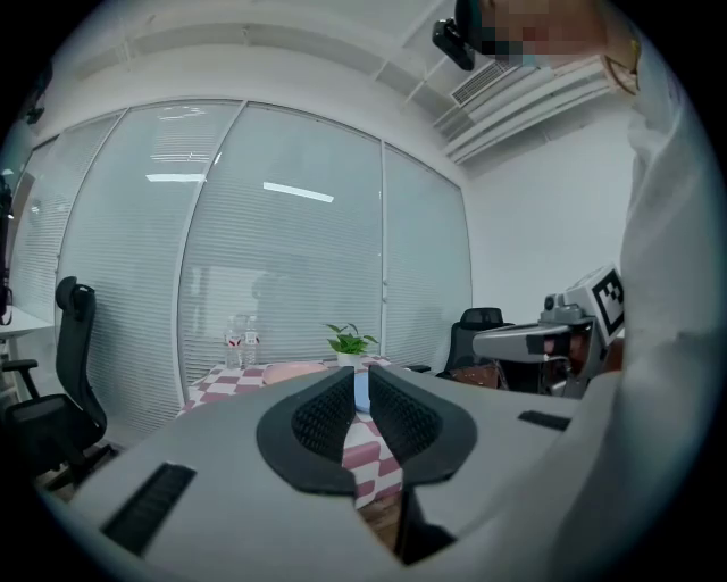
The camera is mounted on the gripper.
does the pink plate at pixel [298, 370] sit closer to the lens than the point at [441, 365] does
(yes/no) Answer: yes
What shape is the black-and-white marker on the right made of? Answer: It is a square pattern made up of smaller black and white squares.
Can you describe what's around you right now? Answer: I'm in an office-like room with glass partitions covered by blinds, and a table with a checkered cloth is in front of me. Some bottles, a potted plant and a couple of plate-like items are on the table. There are black office chairs nearby, and someone in a light-coloured sleeve is close by on the right.
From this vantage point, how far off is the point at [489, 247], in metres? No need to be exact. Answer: 1.55 metres
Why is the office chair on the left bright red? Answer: It isn't red; it's black.
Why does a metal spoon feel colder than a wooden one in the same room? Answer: Metal conducts heat away from your hand faster than wood does.
